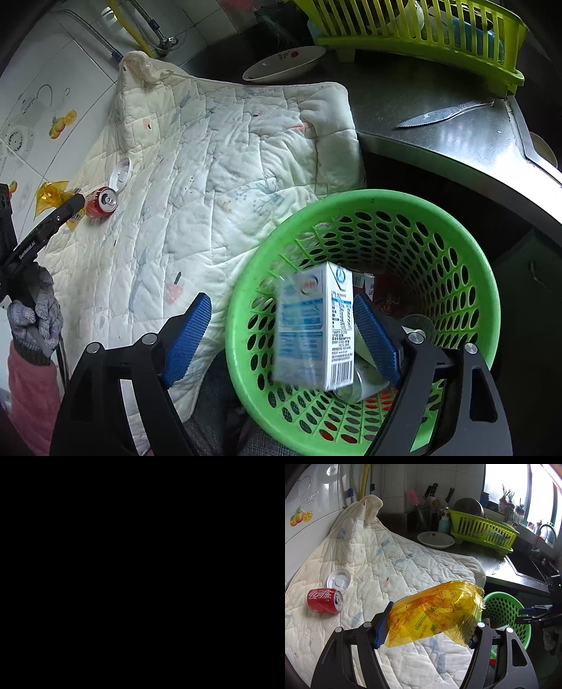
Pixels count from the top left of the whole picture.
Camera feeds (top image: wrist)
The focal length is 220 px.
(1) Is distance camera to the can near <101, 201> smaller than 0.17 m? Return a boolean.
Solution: false
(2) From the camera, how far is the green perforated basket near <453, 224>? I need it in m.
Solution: 0.157 m or so.
